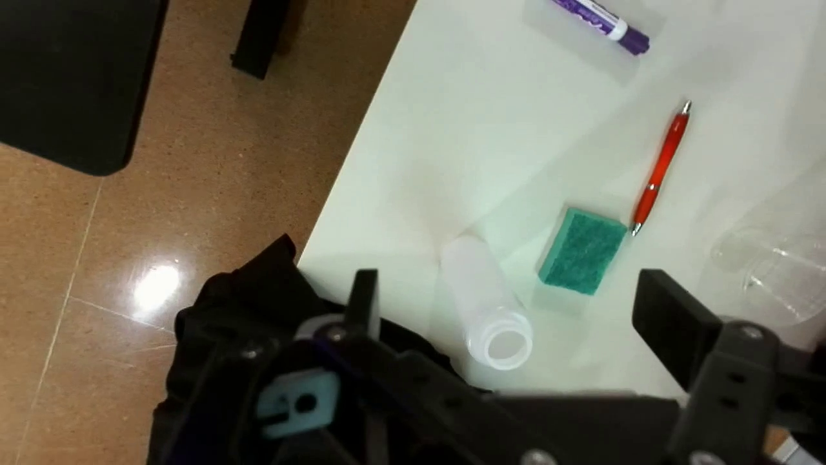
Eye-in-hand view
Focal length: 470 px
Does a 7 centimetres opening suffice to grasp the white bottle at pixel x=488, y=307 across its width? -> Yes
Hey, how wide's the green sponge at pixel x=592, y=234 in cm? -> About 6.2 centimetres
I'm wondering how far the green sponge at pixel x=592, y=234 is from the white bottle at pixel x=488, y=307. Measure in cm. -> About 18.6 centimetres
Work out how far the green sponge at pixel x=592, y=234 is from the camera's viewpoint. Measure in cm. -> About 47.7 centimetres
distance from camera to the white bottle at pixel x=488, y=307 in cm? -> About 34.8 centimetres
